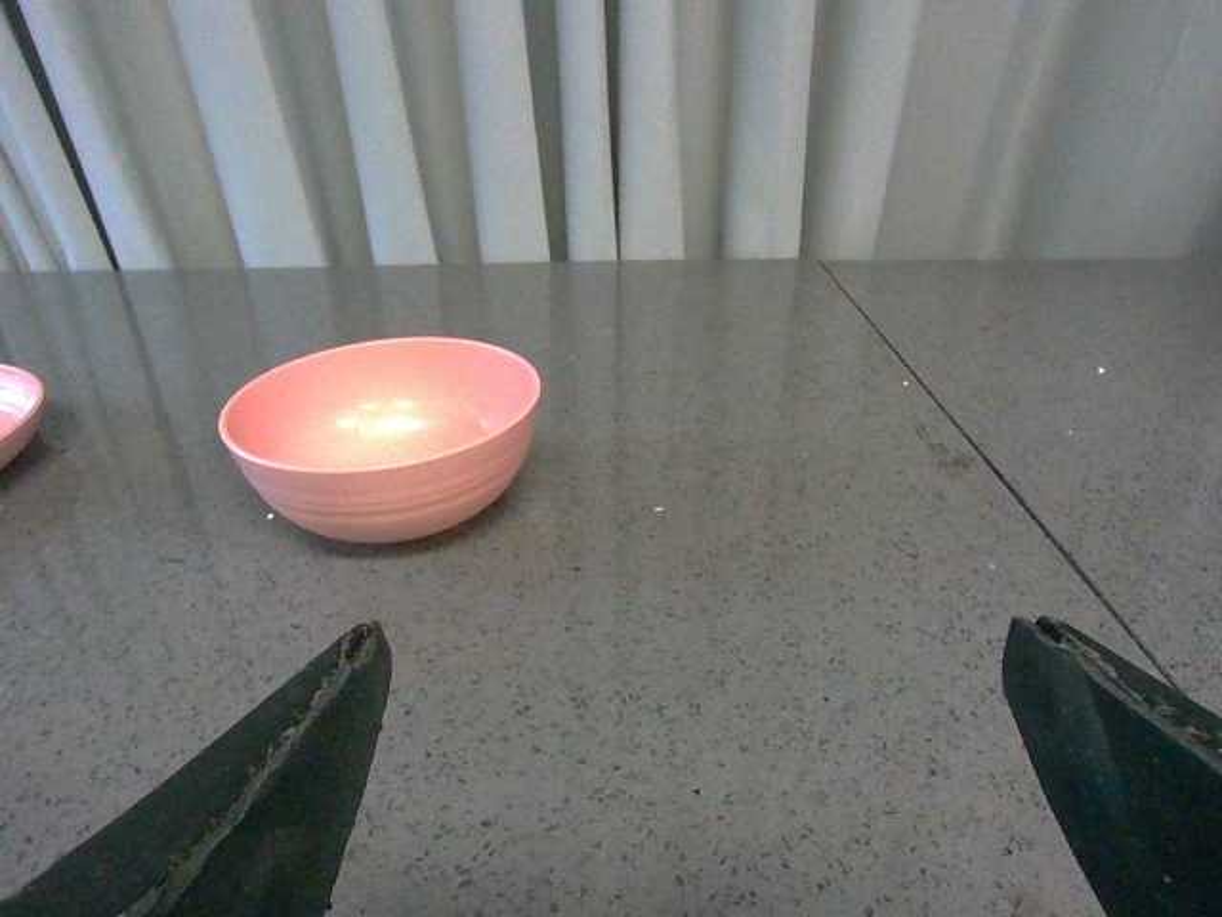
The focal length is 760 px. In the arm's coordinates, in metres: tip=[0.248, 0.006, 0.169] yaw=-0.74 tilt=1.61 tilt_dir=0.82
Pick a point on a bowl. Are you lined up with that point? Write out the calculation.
Bowl: at (380, 438)
Where the gripper would land, going straight down: below the picture
Error right in the picture ≈ -0.130 m
Error up in the picture ≈ 0.274 m
Picture right, in the arm's axes = (cos(yaw), sin(yaw)) = (cos(-0.74), sin(-0.74)) = (0.738, -0.674)
Picture up, in the arm's axes = (-sin(yaw), cos(yaw)) = (0.674, 0.738)
Move = error right * picture right + error up * picture up = -0.130 * (0.738, -0.674) + 0.274 * (0.674, 0.738) = (0.089, 0.290) m
Goal = tip + move = (0.248, 0.006) + (0.089, 0.290) = (0.337, 0.296) m
Distance to move = sqrt(0.089^2 + 0.290^2) = 0.303 m
Lined up (within 0.02 m)? 0.303 >= 0.02, so no
